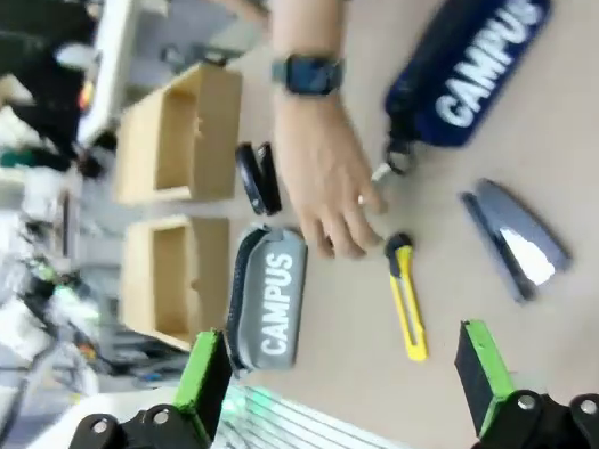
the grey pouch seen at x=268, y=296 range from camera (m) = 0.589
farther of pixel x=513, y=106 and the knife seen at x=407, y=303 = knife seen at x=407, y=303
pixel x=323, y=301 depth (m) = 0.563
